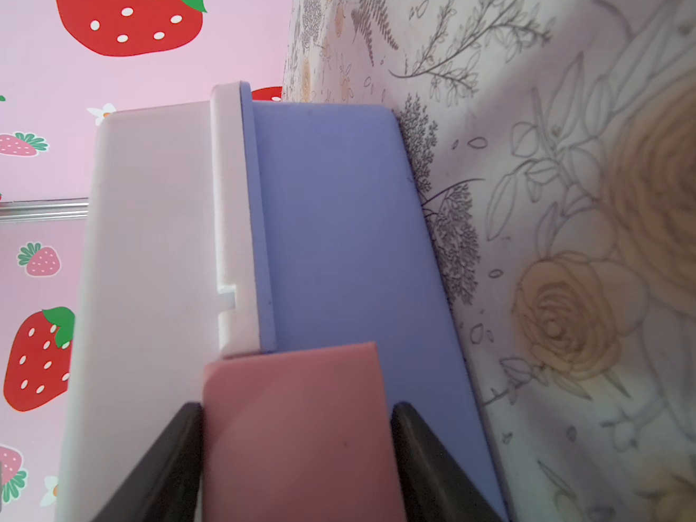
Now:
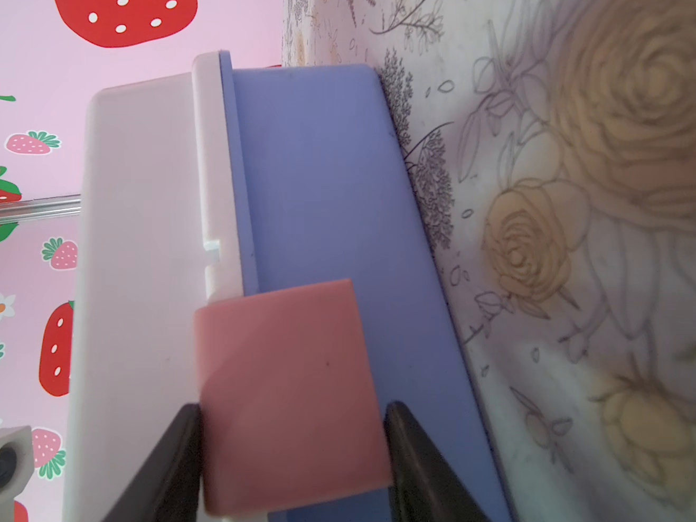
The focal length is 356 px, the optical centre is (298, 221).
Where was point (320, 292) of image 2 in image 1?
[346, 351]
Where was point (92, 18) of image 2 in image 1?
[94, 25]
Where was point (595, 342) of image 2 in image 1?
[648, 435]
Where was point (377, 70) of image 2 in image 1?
[395, 112]
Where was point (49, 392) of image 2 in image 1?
[13, 407]
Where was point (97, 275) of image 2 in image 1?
[101, 313]
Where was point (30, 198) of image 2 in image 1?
[10, 200]
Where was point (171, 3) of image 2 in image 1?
[176, 19]
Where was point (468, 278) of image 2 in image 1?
[492, 339]
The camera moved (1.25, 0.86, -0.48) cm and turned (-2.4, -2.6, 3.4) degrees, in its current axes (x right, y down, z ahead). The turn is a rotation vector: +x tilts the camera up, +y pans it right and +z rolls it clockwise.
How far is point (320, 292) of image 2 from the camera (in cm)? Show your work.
Match in image 1: (346, 351)
Lens distortion: small, but non-square pixels can throw off triangulation
Estimated depth ≈ 9.8 cm
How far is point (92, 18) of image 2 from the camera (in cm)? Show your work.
Match in image 1: (94, 25)
Lens distortion: small, but non-square pixels can throw off triangulation
Estimated depth ≈ 45.4 cm
